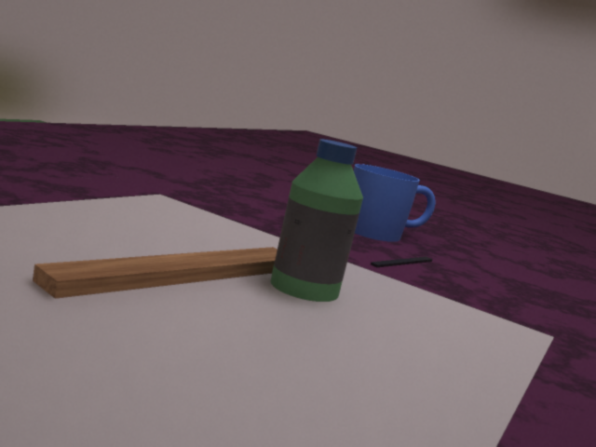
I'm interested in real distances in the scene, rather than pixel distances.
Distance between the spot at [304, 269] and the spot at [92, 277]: 16.0 centimeters
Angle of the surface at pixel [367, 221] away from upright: 5 degrees
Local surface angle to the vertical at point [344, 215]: 1 degree
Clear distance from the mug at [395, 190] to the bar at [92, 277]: 20.7 centimeters
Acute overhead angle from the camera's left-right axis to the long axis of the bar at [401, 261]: 46 degrees
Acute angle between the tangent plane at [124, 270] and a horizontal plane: 2 degrees
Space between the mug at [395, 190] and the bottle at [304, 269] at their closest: 22.0 centimeters
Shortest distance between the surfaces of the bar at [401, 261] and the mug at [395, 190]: 6.0 centimeters
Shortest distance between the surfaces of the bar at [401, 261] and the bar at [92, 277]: 11.0 centimeters
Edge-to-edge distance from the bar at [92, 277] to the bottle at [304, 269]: 0.6 centimeters
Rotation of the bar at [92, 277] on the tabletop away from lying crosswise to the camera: 47 degrees
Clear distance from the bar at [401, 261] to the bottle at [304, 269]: 10.6 centimeters
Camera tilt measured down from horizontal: 13 degrees
